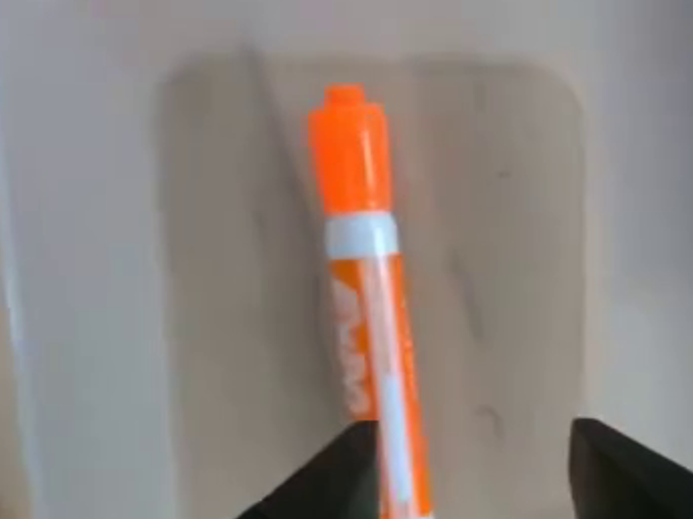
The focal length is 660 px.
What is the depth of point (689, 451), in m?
0.188
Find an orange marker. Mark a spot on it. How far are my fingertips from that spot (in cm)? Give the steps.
Where the fingertips would meet: at (487, 454), depth ≈ 10.9 cm
Orange marker: at (345, 125), depth ≈ 14.8 cm
Ahead = object depth − fingertip depth = 14.8 − 10.9 = 3.9 cm
Right of the fingertips ≈ -2.8 cm
Down from the fingertips ≈ -6.8 cm
Distance = √(ahead² + right² + down²) = √(3.9² + (-2.8)² + (-6.8)²) = 8.3 cm
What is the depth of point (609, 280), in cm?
17.8
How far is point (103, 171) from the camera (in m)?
0.156
